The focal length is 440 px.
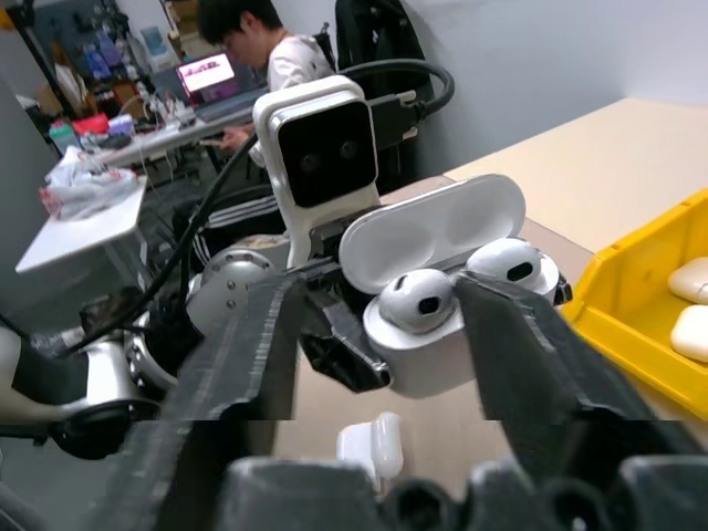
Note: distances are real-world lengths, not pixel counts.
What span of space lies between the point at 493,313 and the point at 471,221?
0.070m

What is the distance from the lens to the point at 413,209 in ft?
0.469

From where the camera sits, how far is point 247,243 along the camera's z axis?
0.260 meters

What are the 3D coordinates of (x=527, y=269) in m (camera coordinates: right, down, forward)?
(0.054, 0.001, 0.131)

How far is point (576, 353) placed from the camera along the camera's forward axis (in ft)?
0.216

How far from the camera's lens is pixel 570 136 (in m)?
0.695

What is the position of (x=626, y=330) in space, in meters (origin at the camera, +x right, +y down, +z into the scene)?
(0.193, 0.045, 0.300)

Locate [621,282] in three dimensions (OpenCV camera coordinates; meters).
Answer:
(0.211, 0.013, 0.335)

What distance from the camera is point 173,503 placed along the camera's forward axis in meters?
0.048

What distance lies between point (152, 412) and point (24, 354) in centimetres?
8.2

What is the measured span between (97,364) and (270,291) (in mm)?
264

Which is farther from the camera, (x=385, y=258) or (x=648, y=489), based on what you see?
(x=385, y=258)

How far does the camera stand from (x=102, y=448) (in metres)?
0.278

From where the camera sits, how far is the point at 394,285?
12.7cm

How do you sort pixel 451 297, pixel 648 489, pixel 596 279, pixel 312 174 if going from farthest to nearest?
pixel 596 279
pixel 312 174
pixel 451 297
pixel 648 489

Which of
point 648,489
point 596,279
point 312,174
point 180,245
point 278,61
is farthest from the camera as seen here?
point 278,61

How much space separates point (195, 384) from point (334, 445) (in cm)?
29.4

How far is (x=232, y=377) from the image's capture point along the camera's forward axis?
61 millimetres

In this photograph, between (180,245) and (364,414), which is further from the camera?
(364,414)

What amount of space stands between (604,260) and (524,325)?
0.966 ft

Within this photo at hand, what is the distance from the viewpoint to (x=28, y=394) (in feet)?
0.823

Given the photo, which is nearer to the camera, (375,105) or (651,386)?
(375,105)

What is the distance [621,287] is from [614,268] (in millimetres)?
21
